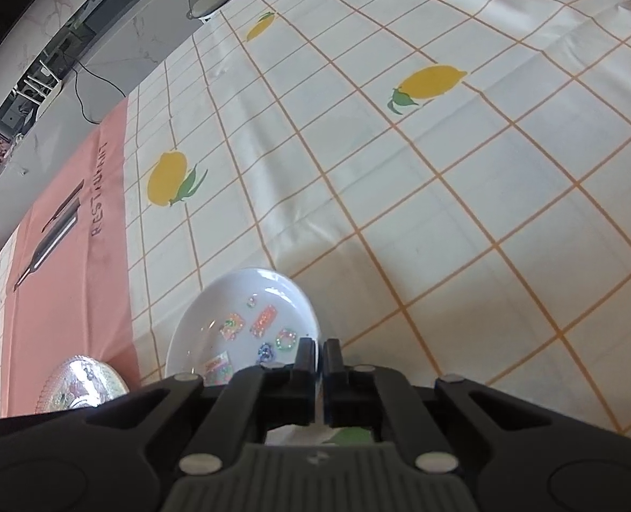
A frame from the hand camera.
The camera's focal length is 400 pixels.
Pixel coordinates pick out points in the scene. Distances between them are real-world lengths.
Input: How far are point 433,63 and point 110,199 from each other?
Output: 30.9cm
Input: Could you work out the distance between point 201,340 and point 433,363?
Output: 11.0cm
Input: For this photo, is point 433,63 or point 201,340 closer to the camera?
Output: point 201,340
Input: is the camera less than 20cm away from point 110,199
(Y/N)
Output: N
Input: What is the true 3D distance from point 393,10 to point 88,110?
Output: 161.9cm
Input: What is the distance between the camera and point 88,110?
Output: 144.1cm
